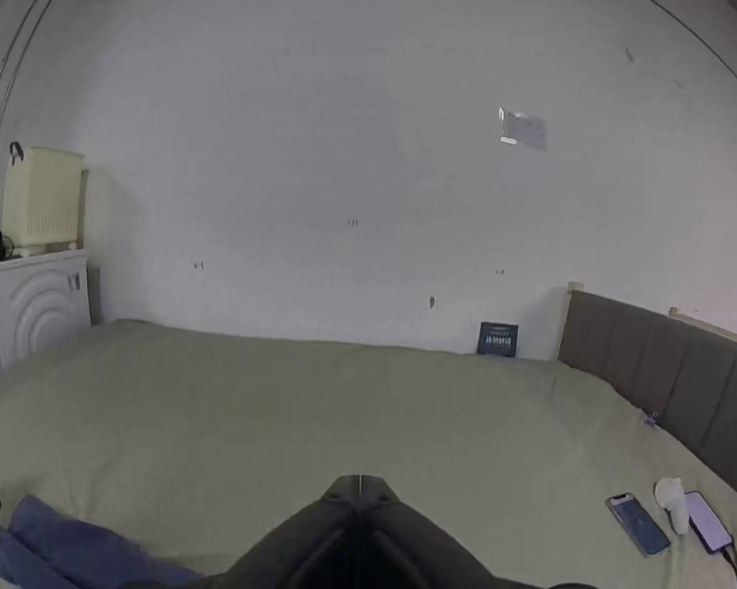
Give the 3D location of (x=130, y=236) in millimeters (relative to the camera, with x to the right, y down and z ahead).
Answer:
(-1094, -312, 1196)

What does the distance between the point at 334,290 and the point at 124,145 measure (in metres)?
1.282

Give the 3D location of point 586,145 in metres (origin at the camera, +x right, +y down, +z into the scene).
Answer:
(0.997, -0.730, 1.154)

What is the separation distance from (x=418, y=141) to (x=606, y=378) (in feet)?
3.579

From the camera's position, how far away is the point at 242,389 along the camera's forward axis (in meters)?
0.696

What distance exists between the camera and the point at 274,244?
1211 mm

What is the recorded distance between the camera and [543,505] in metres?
0.373

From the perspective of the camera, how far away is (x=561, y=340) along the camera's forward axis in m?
1.161

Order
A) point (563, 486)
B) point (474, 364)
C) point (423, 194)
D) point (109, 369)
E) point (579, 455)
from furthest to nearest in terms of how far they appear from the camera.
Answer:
point (423, 194) → point (474, 364) → point (109, 369) → point (579, 455) → point (563, 486)

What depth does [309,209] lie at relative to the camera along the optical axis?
1195 millimetres

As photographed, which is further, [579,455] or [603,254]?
[603,254]

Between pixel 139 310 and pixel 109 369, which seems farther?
pixel 139 310

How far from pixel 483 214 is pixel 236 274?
40.17 inches

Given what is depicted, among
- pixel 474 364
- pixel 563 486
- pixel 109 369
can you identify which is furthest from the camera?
pixel 474 364

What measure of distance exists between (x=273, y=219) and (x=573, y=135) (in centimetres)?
137.4

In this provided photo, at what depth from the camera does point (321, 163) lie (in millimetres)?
1173

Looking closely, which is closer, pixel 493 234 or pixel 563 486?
pixel 563 486

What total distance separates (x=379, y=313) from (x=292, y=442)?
2.564 ft

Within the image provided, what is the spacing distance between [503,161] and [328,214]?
29.29 inches

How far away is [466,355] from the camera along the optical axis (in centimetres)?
116.2

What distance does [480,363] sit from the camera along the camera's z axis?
1.070 metres

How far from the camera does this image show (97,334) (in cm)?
95.5

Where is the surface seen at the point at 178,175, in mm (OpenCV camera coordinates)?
(-810, -543, 1167)
